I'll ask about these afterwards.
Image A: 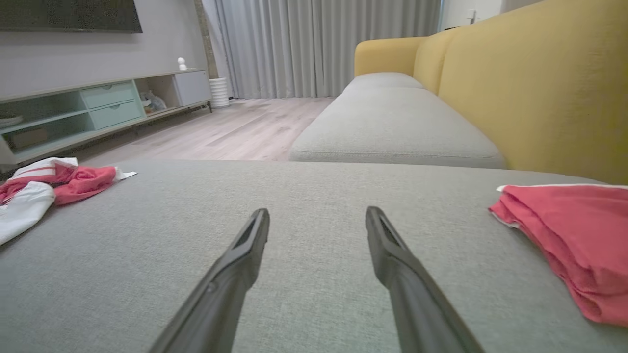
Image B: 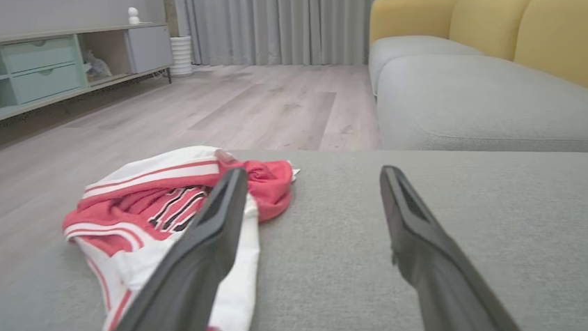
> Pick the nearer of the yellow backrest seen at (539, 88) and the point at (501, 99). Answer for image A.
The yellow backrest seen at (539, 88).
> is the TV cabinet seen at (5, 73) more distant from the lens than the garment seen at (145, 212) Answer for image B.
Yes.
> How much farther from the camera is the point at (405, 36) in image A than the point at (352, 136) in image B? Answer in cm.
141.7 cm.
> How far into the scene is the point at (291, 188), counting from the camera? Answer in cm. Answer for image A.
35.0 cm.
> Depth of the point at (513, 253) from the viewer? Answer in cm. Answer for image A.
22.4 cm.
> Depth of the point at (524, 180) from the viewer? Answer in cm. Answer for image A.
35.9 cm.
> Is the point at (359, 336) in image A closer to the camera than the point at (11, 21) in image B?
Yes.
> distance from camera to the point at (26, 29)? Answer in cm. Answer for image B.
202.4 cm.
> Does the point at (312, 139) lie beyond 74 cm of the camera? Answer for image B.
Yes.
